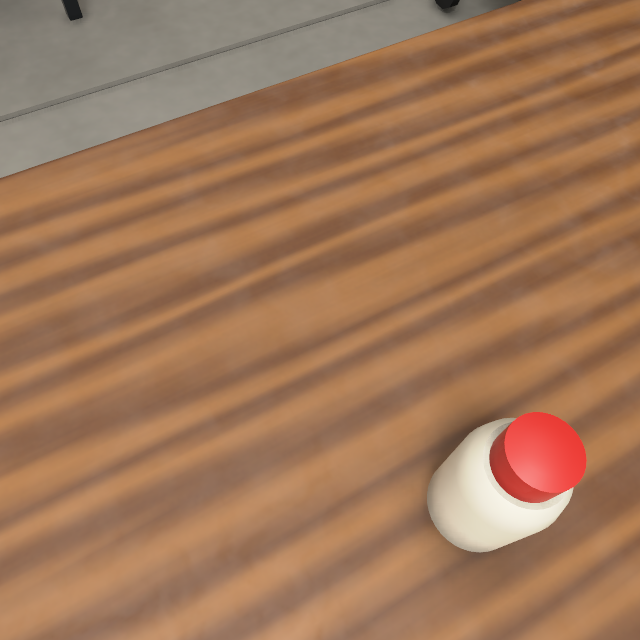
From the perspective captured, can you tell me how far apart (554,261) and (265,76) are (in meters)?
1.684

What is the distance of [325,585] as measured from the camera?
16.55 inches

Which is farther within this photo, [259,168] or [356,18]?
[356,18]

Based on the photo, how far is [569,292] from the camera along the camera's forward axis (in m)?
0.562

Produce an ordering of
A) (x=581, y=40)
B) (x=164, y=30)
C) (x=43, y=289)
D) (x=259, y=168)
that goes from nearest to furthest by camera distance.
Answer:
1. (x=43, y=289)
2. (x=259, y=168)
3. (x=581, y=40)
4. (x=164, y=30)

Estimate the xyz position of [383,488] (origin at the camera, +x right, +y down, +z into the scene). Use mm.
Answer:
(52, 139, 458)

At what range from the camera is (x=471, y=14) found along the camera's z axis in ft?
7.310

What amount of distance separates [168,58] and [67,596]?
2.008 metres

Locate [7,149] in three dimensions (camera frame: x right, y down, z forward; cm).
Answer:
(-99.2, -54.1, 176.2)

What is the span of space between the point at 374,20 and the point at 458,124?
1774 millimetres

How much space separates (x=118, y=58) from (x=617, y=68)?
1.793m

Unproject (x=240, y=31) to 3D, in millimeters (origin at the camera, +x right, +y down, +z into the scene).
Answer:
(-302, -1095, 2109)

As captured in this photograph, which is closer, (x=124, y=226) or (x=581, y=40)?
(x=124, y=226)

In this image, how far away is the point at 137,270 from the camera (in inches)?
21.71

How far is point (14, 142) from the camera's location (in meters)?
1.778

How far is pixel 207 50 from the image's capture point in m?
2.045

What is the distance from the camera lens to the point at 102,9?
2.137 meters

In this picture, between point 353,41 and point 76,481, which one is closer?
point 76,481

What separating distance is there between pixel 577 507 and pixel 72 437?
42.4cm

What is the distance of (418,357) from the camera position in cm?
51.8

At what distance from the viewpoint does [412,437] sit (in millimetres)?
480

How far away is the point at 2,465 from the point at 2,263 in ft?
0.676

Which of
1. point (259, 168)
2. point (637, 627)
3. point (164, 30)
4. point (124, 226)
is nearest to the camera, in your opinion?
point (637, 627)
